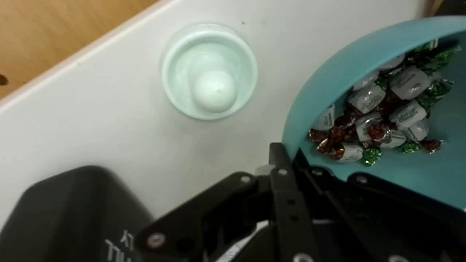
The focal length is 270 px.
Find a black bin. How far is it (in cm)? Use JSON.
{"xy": [80, 207], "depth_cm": 27.1}
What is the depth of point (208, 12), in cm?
25.8
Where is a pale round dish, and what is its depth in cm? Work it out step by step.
Position in the image: (209, 49)
Endpoints: (209, 23), (209, 120)
Size in the image = 120 - 23 = 97 px
True size ≈ 10.5 cm
Depth = focal length × true size / size in the image = 270 × 10.5 / 97 = 29.2 cm
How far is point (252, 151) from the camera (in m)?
0.379
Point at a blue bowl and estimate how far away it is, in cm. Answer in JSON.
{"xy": [404, 178], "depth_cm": 23.8}
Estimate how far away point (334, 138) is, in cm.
23.6
